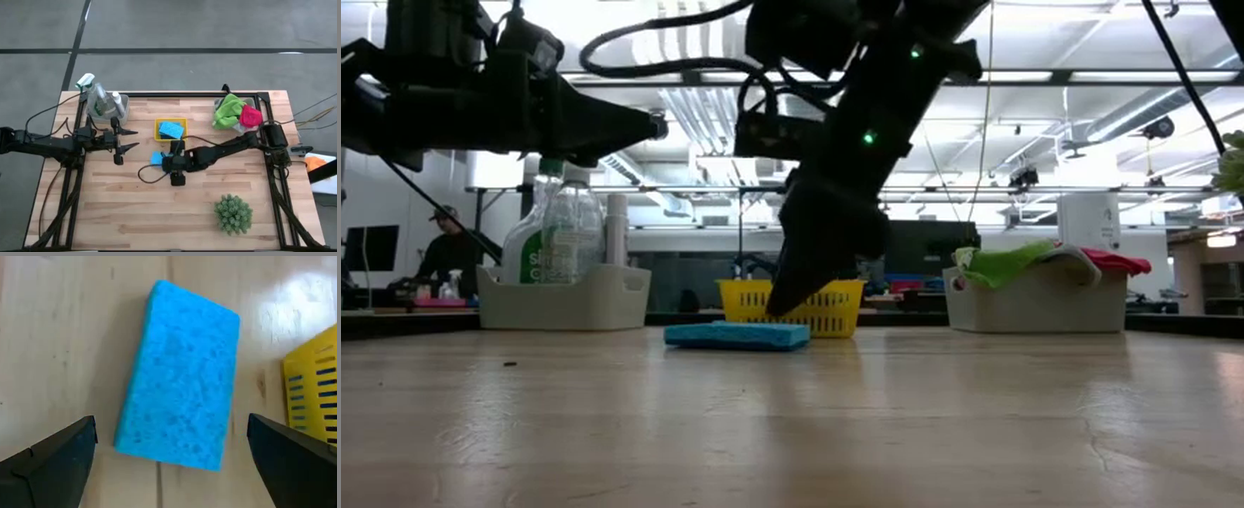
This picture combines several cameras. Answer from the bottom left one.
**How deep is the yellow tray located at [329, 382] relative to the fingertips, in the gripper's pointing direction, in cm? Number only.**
4.2

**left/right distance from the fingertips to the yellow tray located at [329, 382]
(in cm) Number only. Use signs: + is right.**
9.7

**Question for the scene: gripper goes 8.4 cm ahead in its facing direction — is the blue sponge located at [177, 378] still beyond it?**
no

